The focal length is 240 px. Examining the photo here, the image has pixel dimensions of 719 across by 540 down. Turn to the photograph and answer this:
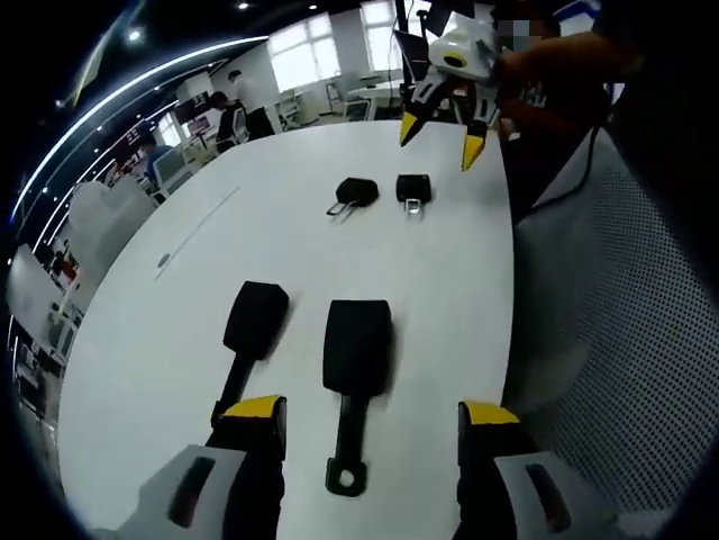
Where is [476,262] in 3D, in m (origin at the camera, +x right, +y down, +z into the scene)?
(0.114, -0.026, 0.240)

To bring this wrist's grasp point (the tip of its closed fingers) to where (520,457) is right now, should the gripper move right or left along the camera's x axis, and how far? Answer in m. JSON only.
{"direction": "right", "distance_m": 0.046}

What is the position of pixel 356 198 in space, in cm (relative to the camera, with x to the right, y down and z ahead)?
(-2.1, -12.2, 31.6)

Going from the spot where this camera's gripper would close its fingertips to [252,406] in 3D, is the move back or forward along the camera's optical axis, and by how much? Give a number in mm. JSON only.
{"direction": "back", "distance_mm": 30}

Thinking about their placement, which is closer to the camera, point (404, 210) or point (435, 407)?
point (435, 407)

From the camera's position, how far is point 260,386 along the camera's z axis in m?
0.19

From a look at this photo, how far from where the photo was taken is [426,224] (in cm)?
28.5

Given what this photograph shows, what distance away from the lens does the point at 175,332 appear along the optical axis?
241 millimetres

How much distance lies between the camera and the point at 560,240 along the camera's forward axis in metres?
0.18

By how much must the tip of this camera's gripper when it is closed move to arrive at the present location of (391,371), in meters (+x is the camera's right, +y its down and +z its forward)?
(0.013, 0.011, 0.071)

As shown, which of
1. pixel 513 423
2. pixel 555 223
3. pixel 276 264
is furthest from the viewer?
pixel 276 264

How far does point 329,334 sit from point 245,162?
2.276ft

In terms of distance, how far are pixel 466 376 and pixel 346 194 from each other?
27.3 cm

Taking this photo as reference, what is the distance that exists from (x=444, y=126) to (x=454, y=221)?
456 millimetres

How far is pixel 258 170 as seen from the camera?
20.14 inches

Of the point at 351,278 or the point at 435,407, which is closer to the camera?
the point at 435,407

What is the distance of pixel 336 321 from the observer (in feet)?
0.62

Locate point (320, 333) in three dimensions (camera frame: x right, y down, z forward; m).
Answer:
(-0.047, 0.044, 0.216)

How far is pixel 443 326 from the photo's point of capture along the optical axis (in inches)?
7.99

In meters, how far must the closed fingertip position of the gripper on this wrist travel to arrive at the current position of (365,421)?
0.07

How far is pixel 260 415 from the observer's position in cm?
8.1

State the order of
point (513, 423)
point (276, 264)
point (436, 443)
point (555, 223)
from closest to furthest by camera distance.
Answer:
point (513, 423), point (436, 443), point (555, 223), point (276, 264)

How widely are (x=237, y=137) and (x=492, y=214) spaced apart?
273.4 centimetres

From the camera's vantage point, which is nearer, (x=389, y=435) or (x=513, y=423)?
(x=513, y=423)

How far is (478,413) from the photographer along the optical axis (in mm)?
82

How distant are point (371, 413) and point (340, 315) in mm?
82

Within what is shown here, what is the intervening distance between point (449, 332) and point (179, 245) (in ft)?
1.70
